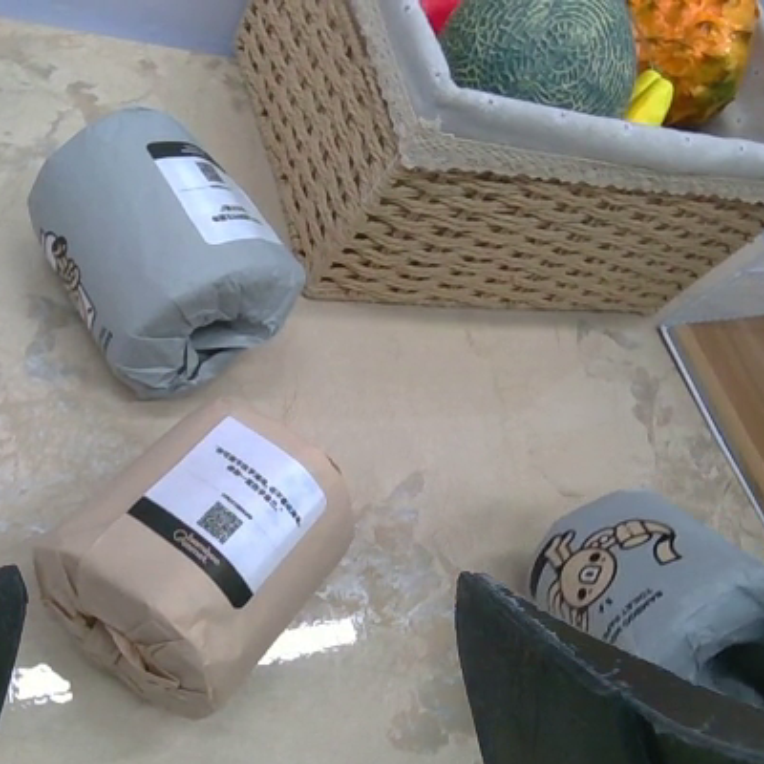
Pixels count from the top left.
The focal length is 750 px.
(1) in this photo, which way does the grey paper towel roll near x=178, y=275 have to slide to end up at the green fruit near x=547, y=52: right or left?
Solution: right
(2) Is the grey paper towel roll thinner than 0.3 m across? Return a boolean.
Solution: true
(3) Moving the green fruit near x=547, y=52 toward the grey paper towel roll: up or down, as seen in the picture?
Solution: down
